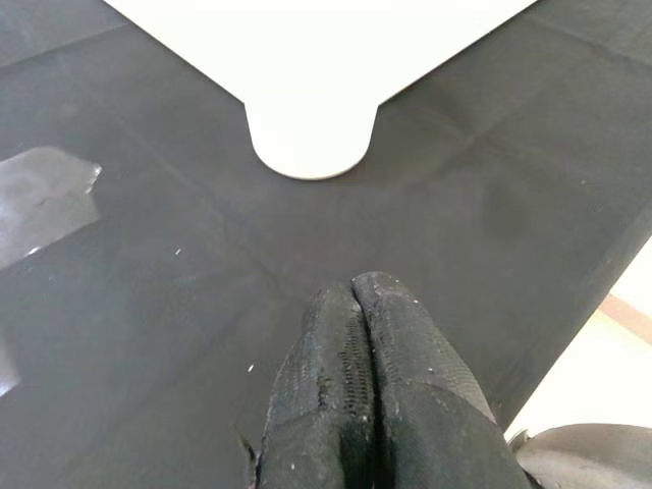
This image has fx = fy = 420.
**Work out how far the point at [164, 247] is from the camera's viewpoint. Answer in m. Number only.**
0.189

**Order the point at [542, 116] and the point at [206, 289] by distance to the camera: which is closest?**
point at [206, 289]

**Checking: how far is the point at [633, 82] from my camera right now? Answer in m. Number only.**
0.279

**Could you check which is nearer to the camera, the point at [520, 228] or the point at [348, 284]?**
point at [348, 284]

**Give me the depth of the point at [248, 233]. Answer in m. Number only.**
0.195

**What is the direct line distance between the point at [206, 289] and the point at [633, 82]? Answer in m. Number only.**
0.305

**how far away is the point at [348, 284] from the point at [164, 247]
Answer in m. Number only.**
0.122

